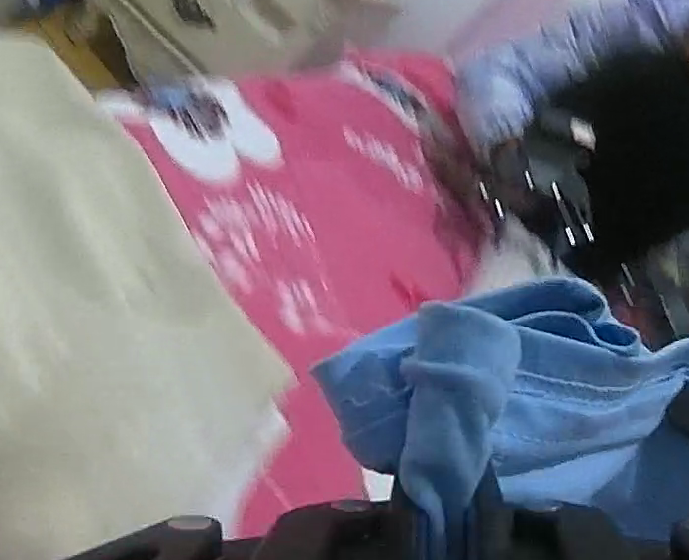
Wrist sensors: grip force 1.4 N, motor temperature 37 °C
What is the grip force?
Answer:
The grip force is 1.4 N.
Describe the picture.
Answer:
A blurry close view shows a gripper at the bottom edge with light blue fabric, in front of pink printed cloth, cream fabric and a dark pile of things.
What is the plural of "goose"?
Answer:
Geese
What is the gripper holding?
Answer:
It is holding a piece of light blue fabric.
Depth check: which is nearer the camera, the spot at (378, 250) or the spot at (400, 25)?
Answer:
the spot at (378, 250)
Give the depth of the light blue garment at (561, 402) relative to the camera. Use centimetres.
Answer:
17.3 cm
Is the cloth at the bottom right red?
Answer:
No, the cloth at the bottom right is light blue.
The point at (326, 235) and the spot at (618, 243): which one is nearer to the camera?
Answer:
the point at (326, 235)
Give me the range from the camera to the spot at (481, 133). Use centimetres.
Answer:
115.1 cm
